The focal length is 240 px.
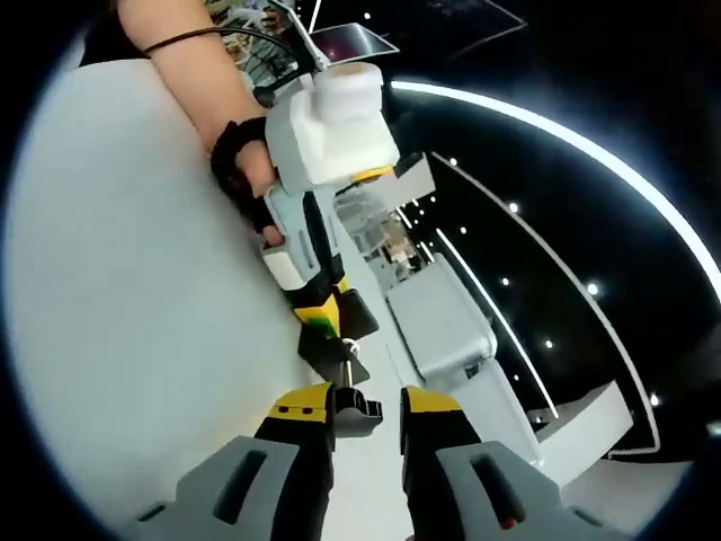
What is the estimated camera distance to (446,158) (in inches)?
164.68

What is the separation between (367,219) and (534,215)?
255.8cm

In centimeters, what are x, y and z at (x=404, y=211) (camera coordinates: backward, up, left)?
(-526.0, 137.0, -73.9)

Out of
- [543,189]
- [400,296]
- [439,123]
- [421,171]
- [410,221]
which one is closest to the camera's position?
[400,296]

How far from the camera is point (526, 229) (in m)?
2.78

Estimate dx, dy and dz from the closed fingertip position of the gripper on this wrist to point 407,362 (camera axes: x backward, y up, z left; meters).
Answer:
(-0.534, -0.211, -0.091)

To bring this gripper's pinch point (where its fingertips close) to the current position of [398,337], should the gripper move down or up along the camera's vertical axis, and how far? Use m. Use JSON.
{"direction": "down", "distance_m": 0.158}

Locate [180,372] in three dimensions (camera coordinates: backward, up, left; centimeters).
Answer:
(-6.3, -3.8, 7.3)

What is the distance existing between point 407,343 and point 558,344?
3.90 m

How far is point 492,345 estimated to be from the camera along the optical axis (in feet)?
2.22

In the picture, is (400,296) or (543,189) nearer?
(400,296)

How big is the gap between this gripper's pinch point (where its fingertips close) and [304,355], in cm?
6.9

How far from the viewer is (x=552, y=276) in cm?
283.3

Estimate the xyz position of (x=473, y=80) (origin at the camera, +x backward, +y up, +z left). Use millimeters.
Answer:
(-2144, 2495, -1321)

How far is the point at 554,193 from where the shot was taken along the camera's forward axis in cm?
217.7

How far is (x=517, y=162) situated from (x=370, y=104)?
345.3cm

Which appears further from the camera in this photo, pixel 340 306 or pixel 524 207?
pixel 524 207

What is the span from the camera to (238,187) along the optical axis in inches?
5.98

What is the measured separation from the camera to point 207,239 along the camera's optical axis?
116 mm

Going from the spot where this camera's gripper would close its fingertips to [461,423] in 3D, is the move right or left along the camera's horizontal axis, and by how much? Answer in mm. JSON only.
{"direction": "right", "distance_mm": 20}

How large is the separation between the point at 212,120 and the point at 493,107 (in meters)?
2.81

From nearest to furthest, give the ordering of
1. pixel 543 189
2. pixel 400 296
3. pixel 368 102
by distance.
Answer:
1. pixel 368 102
2. pixel 400 296
3. pixel 543 189

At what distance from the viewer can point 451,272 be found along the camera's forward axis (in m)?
0.85

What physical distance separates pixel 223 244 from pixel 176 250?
0.04 meters

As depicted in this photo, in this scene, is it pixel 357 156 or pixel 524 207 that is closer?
pixel 357 156

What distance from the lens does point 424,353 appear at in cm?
74.9

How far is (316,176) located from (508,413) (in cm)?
73.3
